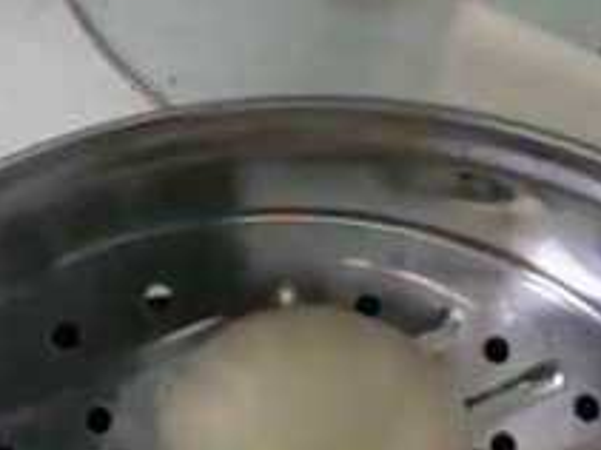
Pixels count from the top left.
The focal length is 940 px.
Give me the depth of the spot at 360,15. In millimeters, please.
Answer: ~413 mm
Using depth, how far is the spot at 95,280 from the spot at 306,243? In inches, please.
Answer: ~2.3 in
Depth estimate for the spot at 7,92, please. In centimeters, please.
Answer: ~38.8 cm
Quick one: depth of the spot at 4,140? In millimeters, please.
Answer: ~384 mm
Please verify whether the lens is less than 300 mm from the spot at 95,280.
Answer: yes
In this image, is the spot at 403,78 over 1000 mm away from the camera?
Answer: no
